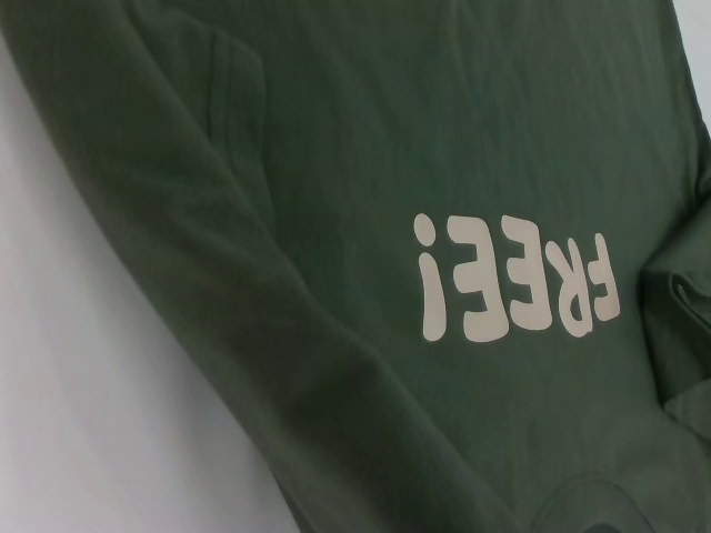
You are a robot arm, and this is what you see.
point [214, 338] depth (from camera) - 17.8 centimeters
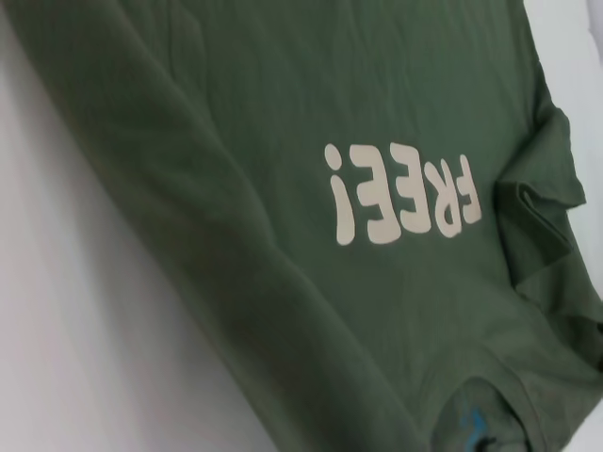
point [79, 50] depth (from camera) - 17.6 centimeters
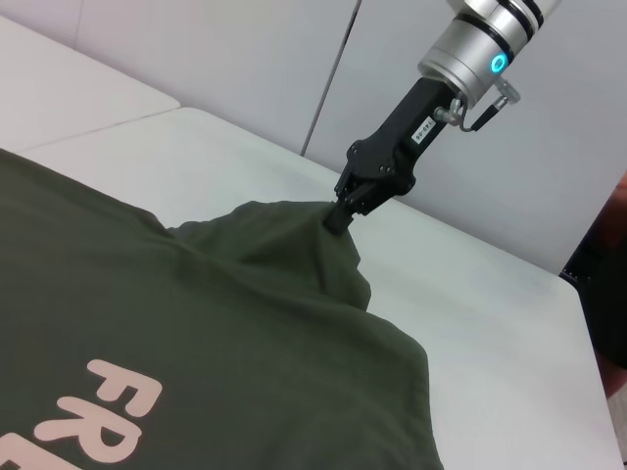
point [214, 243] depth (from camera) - 52.8 centimeters
